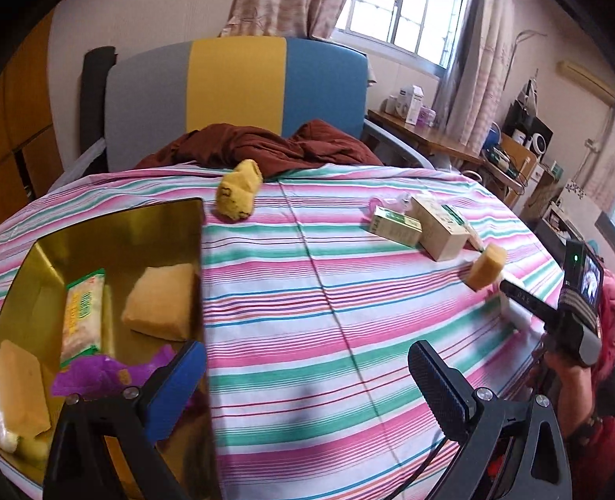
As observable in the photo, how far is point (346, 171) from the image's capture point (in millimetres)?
455

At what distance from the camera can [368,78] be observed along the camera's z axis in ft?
2.94

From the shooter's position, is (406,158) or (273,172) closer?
(273,172)

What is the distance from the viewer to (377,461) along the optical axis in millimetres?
118

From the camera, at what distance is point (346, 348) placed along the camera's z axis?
0.19 metres

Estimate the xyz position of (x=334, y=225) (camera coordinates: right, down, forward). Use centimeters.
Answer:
(3.7, -3.3, 32.5)

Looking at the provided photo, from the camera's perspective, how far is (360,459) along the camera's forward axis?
11.9cm

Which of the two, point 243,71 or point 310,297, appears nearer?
point 310,297

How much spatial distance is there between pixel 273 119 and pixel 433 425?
99.6 centimetres

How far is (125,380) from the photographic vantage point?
0.11 metres

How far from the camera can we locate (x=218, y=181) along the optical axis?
0.38 metres

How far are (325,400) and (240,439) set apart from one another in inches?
2.77

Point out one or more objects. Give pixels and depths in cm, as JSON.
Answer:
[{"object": "gold tray", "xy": [123, 227], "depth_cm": 22.4}]

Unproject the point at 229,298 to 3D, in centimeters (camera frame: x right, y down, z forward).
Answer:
(-7.2, 4.4, 21.2)

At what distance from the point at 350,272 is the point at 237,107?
831 millimetres

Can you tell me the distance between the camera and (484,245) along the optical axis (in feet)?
1.21

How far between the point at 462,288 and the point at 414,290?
0.280 ft

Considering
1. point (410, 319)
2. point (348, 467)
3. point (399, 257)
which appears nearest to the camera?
point (348, 467)
